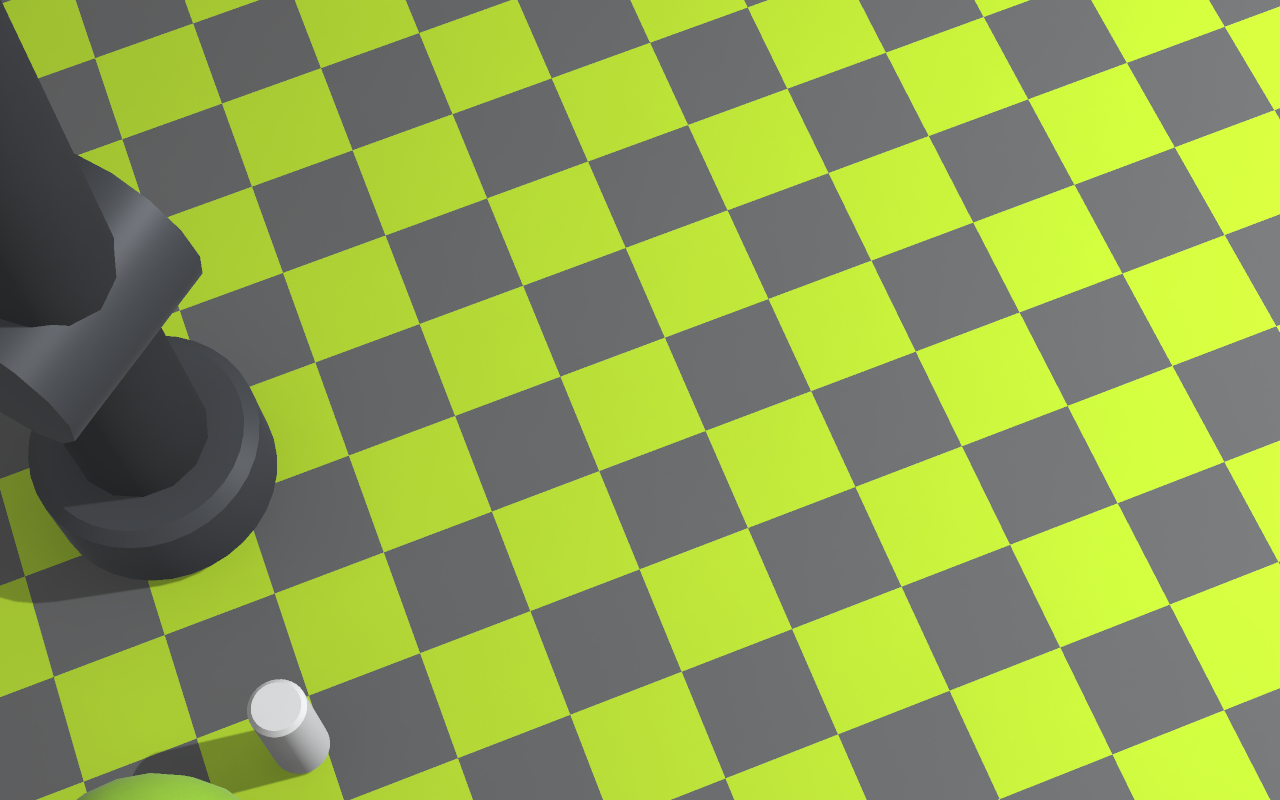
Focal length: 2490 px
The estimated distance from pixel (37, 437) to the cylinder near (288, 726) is 131 millimetres.
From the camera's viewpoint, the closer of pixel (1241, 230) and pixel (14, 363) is pixel (14, 363).
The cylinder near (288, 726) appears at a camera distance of 728 millimetres.
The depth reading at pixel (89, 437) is 730 millimetres.
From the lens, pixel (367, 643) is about 779 millimetres away.
